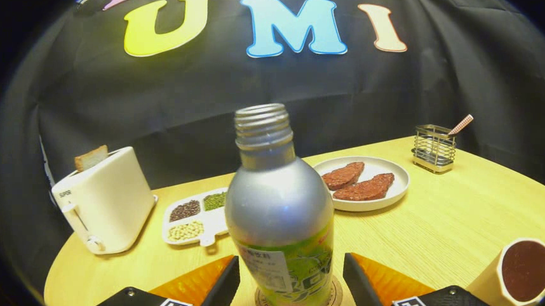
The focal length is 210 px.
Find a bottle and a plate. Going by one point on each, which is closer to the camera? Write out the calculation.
Bottle: pixel (279, 209), depth ≈ 9.3 cm
Plate: pixel (378, 166), depth ≈ 43.0 cm
Comparison: 9.3 < 43.0
Closer: bottle
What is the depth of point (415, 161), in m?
0.439
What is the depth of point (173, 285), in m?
0.092
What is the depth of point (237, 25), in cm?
42.4
